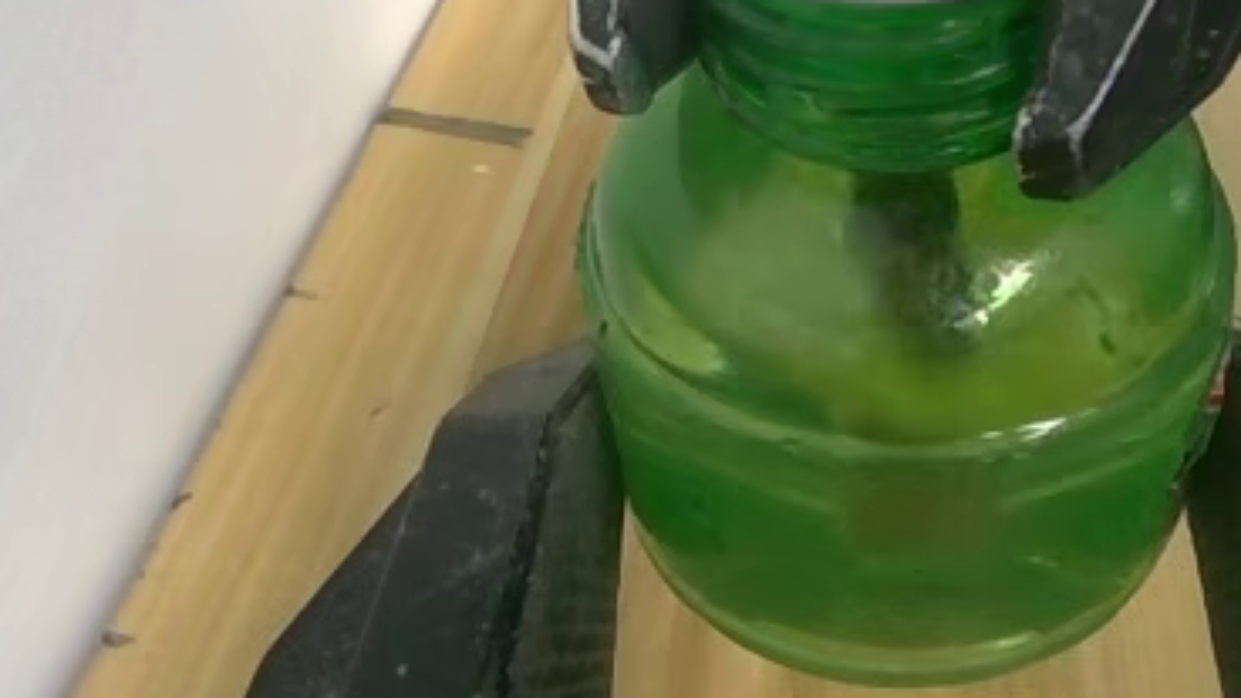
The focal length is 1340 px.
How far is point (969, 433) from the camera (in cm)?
7.6
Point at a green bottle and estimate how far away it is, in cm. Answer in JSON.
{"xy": [908, 392], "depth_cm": 7.6}
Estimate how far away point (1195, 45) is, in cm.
6.7
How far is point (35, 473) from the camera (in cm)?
24.4
